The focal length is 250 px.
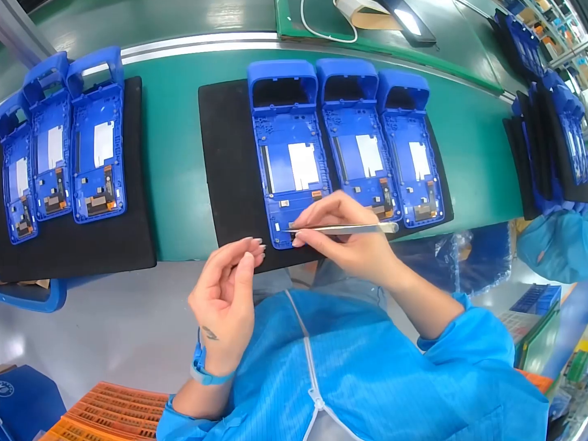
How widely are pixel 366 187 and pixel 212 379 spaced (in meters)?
0.292

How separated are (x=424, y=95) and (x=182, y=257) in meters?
0.402

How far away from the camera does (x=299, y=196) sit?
0.287m

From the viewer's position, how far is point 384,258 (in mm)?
243

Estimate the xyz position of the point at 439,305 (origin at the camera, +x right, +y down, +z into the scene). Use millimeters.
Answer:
(182, 108, 264)

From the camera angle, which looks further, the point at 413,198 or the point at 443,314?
the point at 413,198

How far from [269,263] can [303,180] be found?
107 millimetres

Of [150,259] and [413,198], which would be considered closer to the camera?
[150,259]

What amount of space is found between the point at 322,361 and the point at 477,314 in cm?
21.8

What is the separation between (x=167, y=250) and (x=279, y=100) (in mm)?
237

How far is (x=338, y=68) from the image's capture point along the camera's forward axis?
0.879ft

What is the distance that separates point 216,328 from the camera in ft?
0.677

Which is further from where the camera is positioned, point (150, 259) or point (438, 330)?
point (438, 330)

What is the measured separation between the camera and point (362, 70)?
27.3 cm

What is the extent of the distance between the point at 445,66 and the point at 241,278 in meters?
0.555

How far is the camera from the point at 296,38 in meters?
0.313

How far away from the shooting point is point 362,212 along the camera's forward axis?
23.5 cm

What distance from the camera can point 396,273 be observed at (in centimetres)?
24.9

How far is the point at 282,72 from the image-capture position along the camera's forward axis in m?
0.251

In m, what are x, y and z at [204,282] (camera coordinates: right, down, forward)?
(-0.081, 0.058, 0.215)

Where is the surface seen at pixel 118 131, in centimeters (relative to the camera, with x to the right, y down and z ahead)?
(-20.8, -10.3, 22.9)
